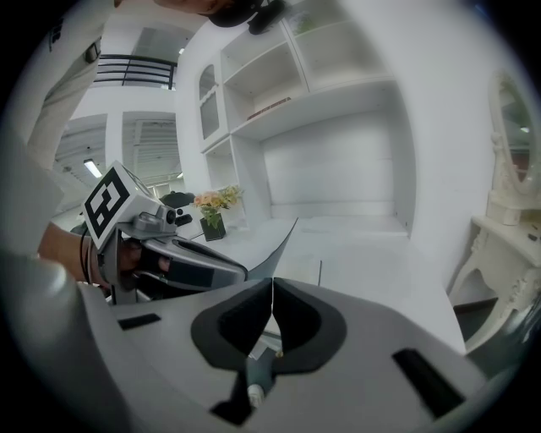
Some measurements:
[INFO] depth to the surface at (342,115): 47.6 cm
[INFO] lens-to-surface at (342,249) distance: 36.5 cm
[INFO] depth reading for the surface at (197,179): 133.7 cm
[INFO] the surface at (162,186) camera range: 377.0 cm
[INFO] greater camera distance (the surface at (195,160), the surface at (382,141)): the surface at (195,160)
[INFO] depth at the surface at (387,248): 30.4 cm
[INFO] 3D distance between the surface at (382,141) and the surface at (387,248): 47.6 cm
